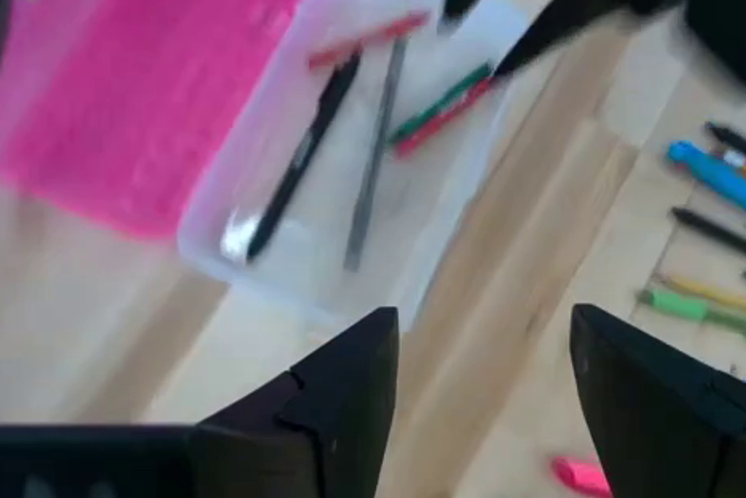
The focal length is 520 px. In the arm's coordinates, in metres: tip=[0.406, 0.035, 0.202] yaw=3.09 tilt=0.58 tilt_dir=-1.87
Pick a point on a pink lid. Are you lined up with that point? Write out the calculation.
Pink lid: pixel (136, 79)
Where the gripper would land: (403, 346)
Gap right in the picture: about -0.165 m
Gap up in the picture: about 0.157 m
Picture right, in the arm's axes = (cos(yaw), sin(yaw)) = (cos(3.09), sin(3.09)) = (-0.999, 0.052)
Picture up, in the arm's axes = (-sin(yaw), cos(yaw)) = (-0.052, -0.999)
Move = gap right * picture right + gap up * picture up = -0.165 * (-0.999, 0.052) + 0.157 * (-0.052, -0.999) = (0.157, -0.165) m
Goal = tip + move = (0.406, 0.035) + (0.157, -0.165) = (0.563, -0.130) m
Length of the move = sqrt(0.157^2 + (-0.165)^2) = 0.228 m
Lined up (within 0.02 m)? 0.228 >= 0.02, so no
